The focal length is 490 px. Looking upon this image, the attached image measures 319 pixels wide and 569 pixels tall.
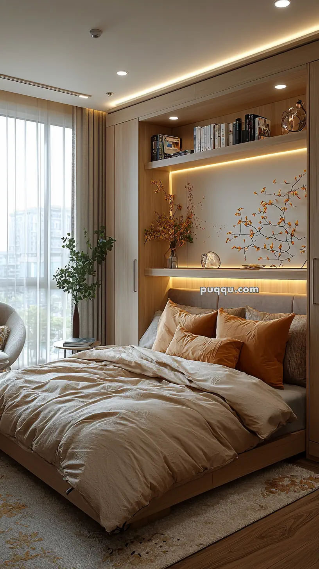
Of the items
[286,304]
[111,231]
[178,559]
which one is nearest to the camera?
[178,559]

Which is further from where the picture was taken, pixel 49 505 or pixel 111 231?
pixel 111 231

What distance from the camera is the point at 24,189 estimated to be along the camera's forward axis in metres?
4.50

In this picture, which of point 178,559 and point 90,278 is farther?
point 90,278

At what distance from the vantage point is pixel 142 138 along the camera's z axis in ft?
14.9

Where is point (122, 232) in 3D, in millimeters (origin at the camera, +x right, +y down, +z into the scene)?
(-353, -501, 4730)

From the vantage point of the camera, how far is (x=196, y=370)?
3.08 m

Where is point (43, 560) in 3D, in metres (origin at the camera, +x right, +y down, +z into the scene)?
(-0.48, 1.15, 2.04)

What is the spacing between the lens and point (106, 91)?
432 centimetres

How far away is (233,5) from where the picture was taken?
284 cm

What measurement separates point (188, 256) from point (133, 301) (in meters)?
0.66

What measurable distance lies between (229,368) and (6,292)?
2324 millimetres

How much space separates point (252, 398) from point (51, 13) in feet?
8.49

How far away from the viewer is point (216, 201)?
434 centimetres

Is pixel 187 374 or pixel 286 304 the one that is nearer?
pixel 187 374

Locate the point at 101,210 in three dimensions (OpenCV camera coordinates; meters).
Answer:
(-0.59, -0.75, 4.99)

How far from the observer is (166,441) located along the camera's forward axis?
2314 millimetres

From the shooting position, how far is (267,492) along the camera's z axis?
2.66 metres

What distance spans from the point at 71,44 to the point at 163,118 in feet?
3.91

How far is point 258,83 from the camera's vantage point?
3410 millimetres

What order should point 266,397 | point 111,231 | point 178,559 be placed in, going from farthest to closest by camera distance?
1. point 111,231
2. point 266,397
3. point 178,559

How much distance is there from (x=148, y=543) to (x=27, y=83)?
3.57 metres

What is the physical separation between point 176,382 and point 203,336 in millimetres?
726
